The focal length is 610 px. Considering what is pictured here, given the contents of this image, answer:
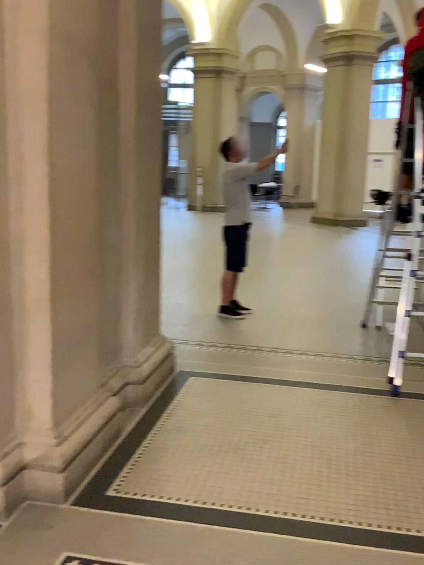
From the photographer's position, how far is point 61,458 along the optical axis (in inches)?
108

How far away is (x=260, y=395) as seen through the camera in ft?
13.2

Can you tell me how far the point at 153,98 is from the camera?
3808 millimetres

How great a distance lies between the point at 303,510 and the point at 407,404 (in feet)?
4.88

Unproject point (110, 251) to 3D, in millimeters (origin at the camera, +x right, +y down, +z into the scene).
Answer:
(-579, -179, 3523)

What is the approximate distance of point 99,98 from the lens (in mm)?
3247

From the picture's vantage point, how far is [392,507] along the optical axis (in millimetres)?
2725

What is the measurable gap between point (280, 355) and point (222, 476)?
1896 millimetres

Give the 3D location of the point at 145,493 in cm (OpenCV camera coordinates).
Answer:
(-30, 95, 281)

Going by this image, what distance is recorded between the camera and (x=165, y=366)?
415cm

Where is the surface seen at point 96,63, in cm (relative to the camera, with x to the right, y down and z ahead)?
(-60, -114, 317)

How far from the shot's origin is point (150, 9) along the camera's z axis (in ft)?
12.0

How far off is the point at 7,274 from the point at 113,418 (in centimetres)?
112

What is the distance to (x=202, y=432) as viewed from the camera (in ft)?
11.3

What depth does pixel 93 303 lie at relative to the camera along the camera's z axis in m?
3.22

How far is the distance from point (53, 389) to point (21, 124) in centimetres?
117

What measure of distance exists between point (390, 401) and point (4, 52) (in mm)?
3004

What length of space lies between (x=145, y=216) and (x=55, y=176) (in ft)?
4.35
